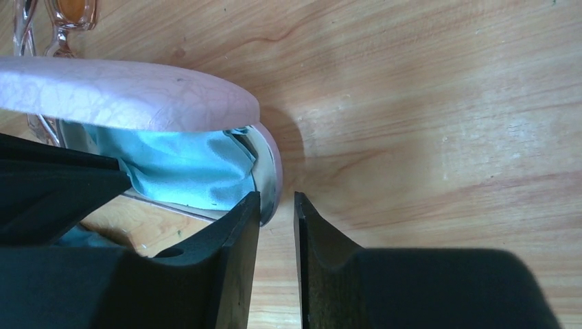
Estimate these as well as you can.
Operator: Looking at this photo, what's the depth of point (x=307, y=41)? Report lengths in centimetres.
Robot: It's about 13.0 centimetres away.
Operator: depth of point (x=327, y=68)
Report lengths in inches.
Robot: I'd say 5.1 inches.
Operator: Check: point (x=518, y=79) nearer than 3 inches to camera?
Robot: no
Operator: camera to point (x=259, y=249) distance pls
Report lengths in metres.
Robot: The depth is 0.175 metres.
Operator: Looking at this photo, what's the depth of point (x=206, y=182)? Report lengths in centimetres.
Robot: Point (x=206, y=182) sits about 15.7 centimetres away.
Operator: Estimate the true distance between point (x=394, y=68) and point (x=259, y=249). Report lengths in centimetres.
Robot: Around 12.2 centimetres.
